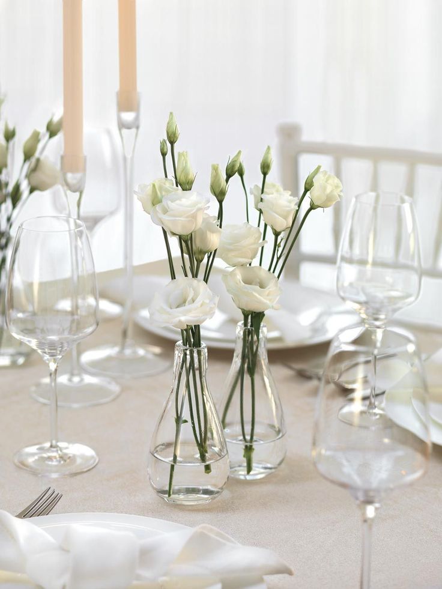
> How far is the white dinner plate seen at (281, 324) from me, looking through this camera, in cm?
135.4 centimetres
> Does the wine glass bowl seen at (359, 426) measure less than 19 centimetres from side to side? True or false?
True
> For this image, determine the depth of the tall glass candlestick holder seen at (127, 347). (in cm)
136.5 centimetres
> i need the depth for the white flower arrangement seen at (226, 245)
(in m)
1.022 metres
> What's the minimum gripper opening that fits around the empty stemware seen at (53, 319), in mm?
76 millimetres
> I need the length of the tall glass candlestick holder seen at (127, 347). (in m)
0.297 metres
